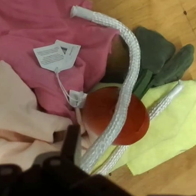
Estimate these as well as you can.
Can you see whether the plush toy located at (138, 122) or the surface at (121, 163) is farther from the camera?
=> The surface at (121, 163).
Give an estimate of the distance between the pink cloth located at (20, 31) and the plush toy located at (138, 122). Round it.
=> 18 cm.
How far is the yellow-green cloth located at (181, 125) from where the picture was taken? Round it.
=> 38 cm.
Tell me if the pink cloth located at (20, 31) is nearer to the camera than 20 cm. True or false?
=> False.
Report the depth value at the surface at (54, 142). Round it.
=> 31 cm.
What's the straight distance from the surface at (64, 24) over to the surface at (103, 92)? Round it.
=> 11 cm.
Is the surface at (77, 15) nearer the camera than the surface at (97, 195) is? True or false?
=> False.
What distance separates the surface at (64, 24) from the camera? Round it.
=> 36 cm.
